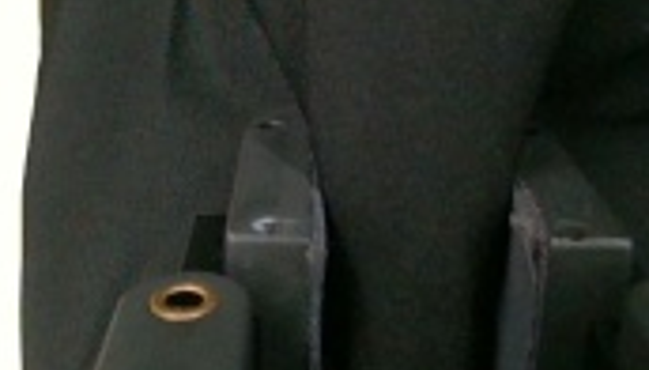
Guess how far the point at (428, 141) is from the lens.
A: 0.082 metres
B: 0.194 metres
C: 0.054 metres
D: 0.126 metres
A: 0.082 metres
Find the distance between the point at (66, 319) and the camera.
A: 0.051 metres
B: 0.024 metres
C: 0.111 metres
C: 0.111 metres
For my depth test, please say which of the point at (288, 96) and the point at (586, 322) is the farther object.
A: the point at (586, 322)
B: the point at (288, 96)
B: the point at (288, 96)
